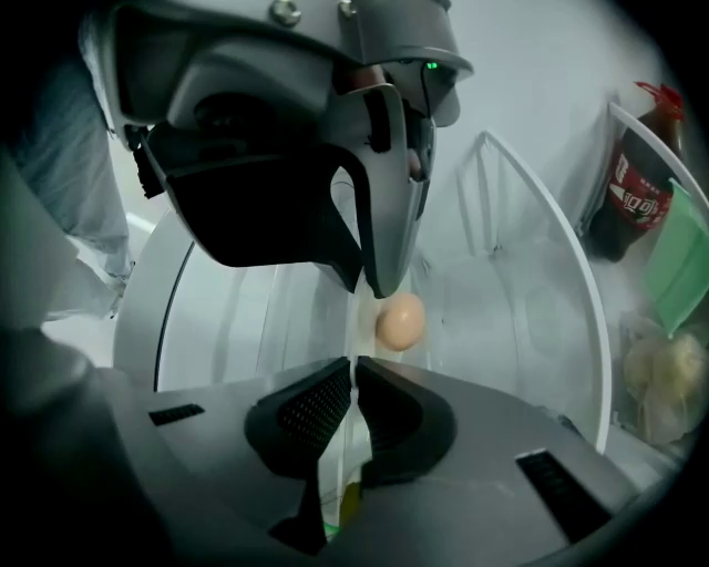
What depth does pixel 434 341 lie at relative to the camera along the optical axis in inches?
13.10

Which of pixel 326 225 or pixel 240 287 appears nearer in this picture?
pixel 326 225

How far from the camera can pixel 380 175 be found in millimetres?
74

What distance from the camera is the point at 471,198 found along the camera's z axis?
20.5cm

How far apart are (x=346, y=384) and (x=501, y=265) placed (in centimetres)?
39.2

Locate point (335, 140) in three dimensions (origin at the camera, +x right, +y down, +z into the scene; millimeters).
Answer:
(-10, -63, 63)

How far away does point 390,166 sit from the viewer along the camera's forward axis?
0.232ft

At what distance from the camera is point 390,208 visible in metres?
0.09

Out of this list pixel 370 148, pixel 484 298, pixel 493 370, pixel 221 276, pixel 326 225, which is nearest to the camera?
pixel 370 148

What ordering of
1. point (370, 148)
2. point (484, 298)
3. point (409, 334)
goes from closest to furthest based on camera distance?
point (370, 148)
point (409, 334)
point (484, 298)

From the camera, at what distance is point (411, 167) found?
76 mm

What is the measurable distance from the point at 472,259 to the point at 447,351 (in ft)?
0.69

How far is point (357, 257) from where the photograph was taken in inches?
4.89

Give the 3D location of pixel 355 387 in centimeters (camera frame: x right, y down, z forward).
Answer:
(-0.1, 5.9, 8.4)

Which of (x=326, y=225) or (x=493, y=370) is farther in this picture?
(x=493, y=370)

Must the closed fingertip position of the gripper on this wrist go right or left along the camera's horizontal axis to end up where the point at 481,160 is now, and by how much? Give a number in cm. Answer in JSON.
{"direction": "right", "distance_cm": 15.7}

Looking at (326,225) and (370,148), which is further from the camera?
(326,225)

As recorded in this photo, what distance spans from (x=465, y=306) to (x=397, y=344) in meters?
0.28

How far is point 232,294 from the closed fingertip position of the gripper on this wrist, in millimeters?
177

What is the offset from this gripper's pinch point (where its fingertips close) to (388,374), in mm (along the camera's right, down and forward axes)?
(21, -12, -40)

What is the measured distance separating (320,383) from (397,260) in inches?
3.20

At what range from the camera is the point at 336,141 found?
0.06 m

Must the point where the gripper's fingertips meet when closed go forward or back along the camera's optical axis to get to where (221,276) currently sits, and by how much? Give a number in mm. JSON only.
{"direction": "forward", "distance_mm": 73}

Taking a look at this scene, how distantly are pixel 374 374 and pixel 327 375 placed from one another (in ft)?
0.07

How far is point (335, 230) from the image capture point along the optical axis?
0.11 meters

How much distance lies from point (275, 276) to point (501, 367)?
0.43 metres

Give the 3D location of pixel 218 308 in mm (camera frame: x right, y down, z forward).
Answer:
(-169, 35, 171)
